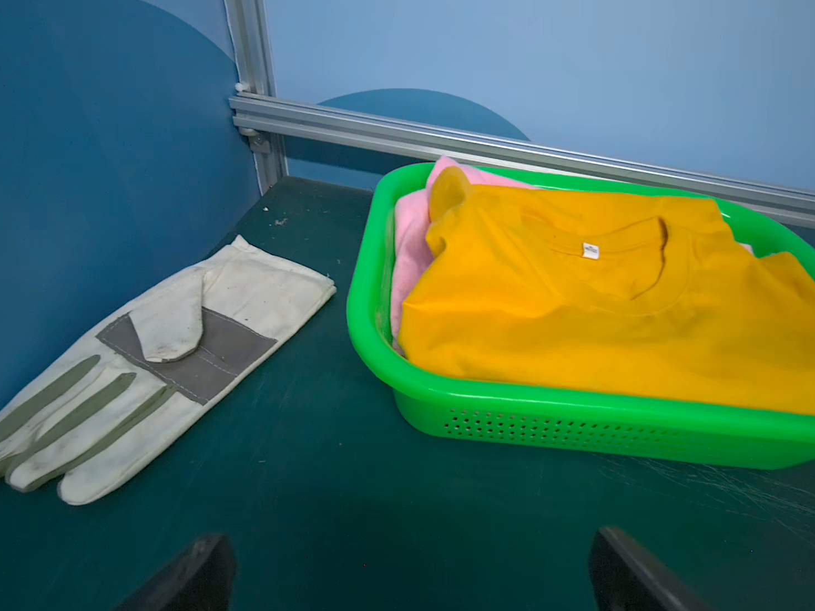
Relative to the gripper, the orange shirt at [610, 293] is on the right.
Measured against the claw, the basket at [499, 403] lies right.
The image puts the basket at a depth of 7.9 inches.
The along-axis distance from the fingertips to the orange shirt works out to 7.4 inches.
